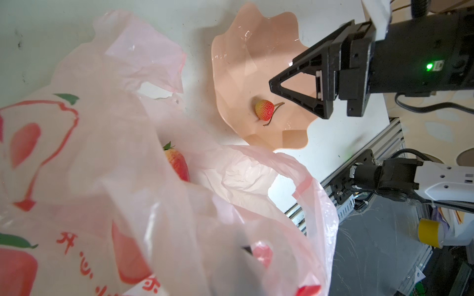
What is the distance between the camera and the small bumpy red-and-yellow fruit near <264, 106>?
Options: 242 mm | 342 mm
342 mm
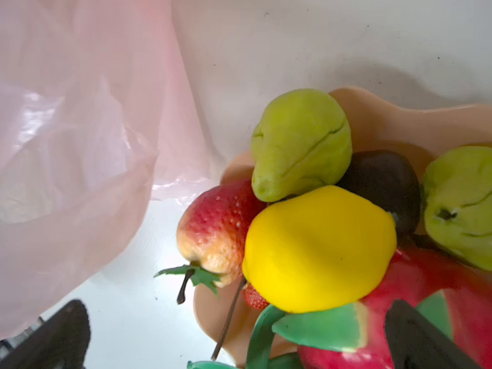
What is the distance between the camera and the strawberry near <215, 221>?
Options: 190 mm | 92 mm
190 mm
